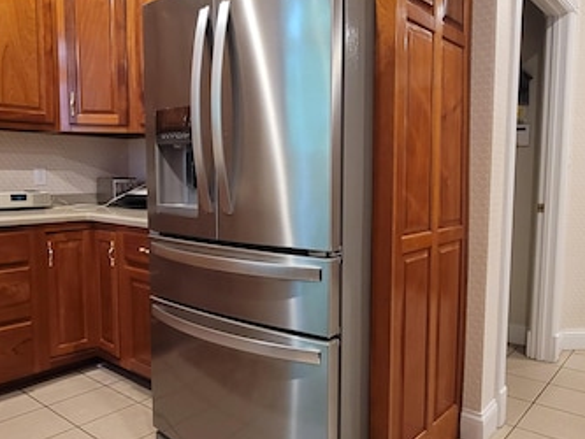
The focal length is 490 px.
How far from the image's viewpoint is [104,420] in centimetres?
237

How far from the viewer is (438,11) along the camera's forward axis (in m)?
1.79

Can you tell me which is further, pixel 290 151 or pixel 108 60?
pixel 108 60

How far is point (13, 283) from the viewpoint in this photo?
104 inches

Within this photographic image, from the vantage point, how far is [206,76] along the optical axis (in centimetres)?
170

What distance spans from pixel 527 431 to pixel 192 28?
7.22 ft

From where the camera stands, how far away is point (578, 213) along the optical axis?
123 inches

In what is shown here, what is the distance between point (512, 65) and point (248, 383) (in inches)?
66.7

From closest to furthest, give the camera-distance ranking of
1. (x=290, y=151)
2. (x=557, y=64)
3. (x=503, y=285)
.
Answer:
(x=290, y=151) < (x=503, y=285) < (x=557, y=64)

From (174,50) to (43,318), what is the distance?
172cm

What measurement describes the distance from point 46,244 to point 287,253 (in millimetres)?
1739

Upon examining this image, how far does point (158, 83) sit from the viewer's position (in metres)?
1.97

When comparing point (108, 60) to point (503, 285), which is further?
point (108, 60)

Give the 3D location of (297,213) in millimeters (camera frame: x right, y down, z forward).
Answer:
(21, -18, 1530)

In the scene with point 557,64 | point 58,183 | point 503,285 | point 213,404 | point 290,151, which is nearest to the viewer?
point 290,151

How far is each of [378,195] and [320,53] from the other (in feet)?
1.60

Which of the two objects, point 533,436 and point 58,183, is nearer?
point 533,436

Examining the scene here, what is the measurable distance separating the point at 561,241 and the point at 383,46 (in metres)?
2.01

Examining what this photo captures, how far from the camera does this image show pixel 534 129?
3075 mm

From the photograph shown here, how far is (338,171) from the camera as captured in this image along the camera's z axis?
1.49 m

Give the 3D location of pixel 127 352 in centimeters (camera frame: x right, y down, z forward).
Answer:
(-89, 72, 273)

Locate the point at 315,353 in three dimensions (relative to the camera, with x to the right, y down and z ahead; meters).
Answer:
(0.07, 0.42, 1.52)

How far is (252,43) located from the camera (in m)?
1.59
